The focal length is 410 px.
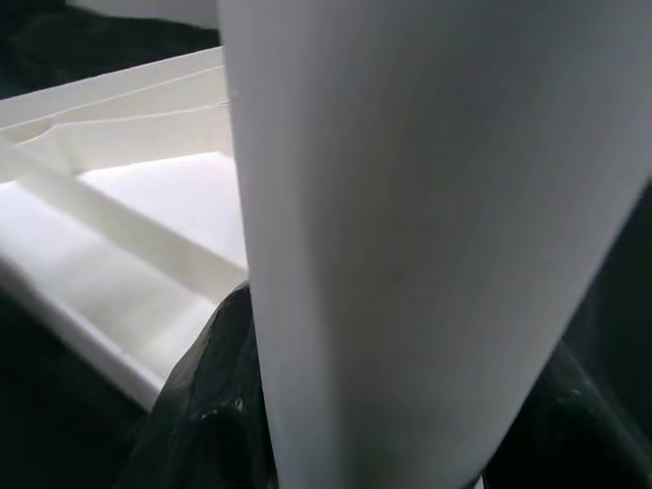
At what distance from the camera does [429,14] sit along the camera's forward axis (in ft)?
0.131

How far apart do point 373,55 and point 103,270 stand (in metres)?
0.206

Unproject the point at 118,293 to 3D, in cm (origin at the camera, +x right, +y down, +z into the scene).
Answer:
(-9.9, 2.6, 19.7)

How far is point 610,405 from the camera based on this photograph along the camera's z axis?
5.7 centimetres

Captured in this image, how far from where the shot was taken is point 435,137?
0.046 m

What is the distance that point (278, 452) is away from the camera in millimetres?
64

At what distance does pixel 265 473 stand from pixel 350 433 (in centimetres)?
1.6

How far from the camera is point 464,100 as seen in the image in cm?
4.4

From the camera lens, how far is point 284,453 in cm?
6.3

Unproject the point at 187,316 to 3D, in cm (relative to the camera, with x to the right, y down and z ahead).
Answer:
(-6.3, 3.5, 18.9)

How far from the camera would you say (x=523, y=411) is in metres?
0.059

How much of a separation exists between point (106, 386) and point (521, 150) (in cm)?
17.7

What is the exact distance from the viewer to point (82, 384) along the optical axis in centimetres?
16.5

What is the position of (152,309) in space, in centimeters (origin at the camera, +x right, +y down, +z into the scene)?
(-8.0, 3.2, 19.1)

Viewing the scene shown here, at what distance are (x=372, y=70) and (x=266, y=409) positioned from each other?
1.92 inches

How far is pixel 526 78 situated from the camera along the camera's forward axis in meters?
0.043
